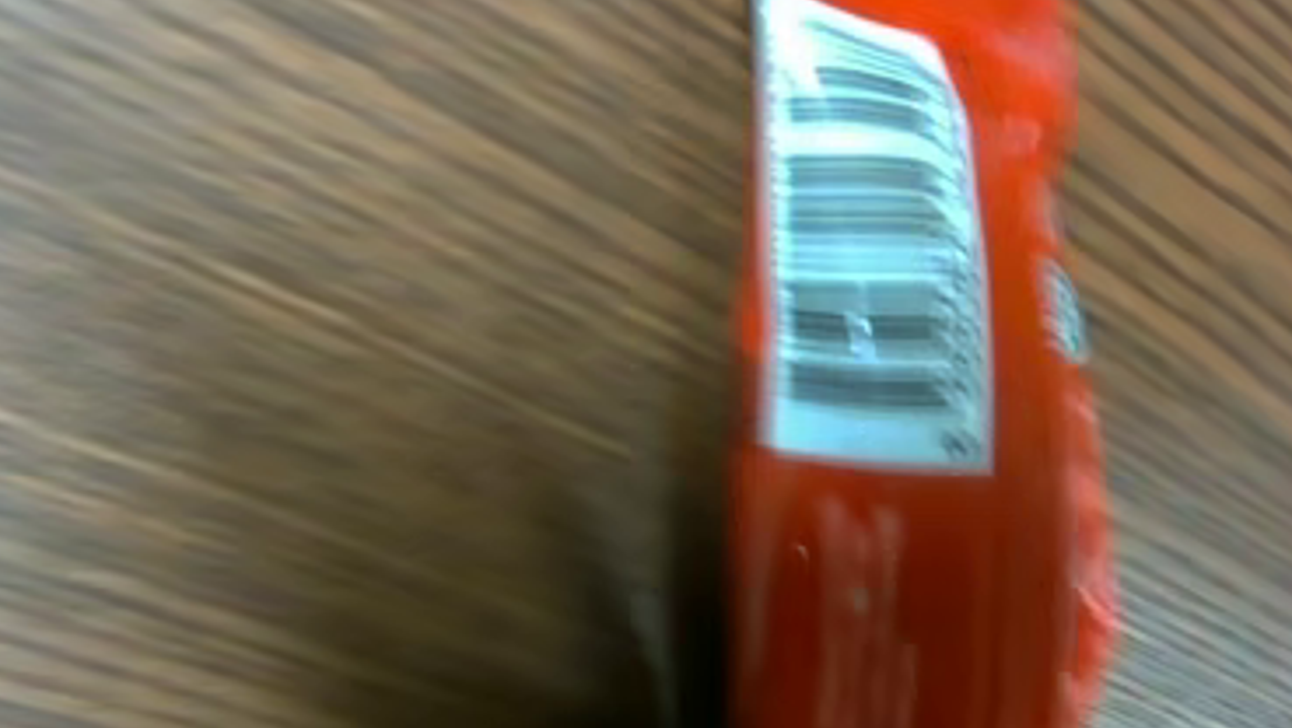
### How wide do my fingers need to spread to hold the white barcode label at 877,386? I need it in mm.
~16 mm

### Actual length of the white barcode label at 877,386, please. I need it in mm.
~35 mm

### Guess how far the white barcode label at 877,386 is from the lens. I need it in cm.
~8.8 cm

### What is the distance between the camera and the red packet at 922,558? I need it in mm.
~88 mm

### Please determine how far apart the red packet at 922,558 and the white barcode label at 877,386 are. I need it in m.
~0.014 m

